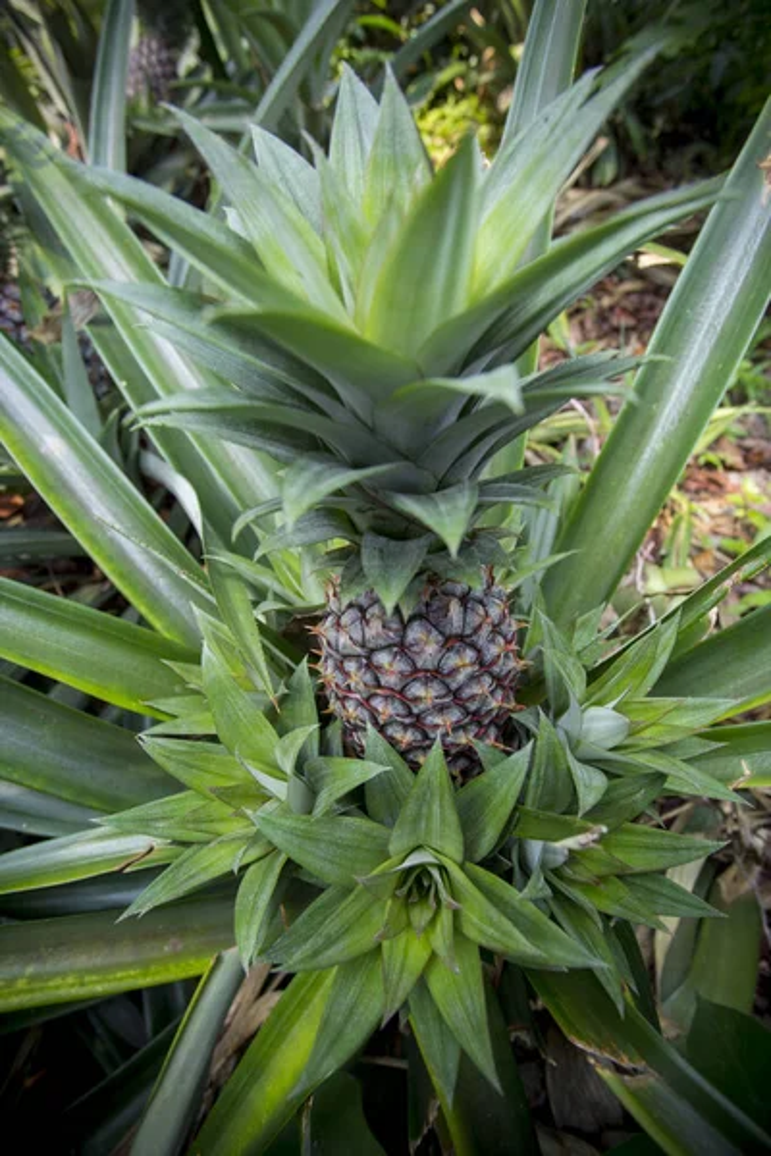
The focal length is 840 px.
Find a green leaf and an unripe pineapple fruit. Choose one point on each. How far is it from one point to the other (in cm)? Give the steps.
Green leaf: pixel (552, 282), depth ≈ 37.6 cm
Unripe pineapple fruit: pixel (392, 382), depth ≈ 37.5 cm
Offset in the image plane ≈ 8.5 cm
Depth offset = 37.6 − 37.5 = 0.1 cm
Straight-line distance = √(offset in the image plane² + depth offset²) = √(8.5² + 0.1²) = 8.5 cm
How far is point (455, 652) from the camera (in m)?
0.462
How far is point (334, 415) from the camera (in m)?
0.410
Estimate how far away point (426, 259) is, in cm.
33.6
